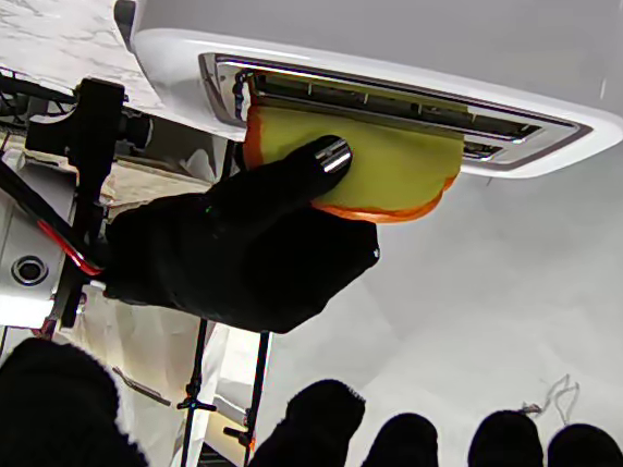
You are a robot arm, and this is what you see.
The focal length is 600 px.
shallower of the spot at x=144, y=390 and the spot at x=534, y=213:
The spot at x=534, y=213.
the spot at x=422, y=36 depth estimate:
21.9 centimeters.
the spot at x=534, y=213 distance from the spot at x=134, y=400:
133.5 centimeters.
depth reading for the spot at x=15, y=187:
24.3 centimeters.
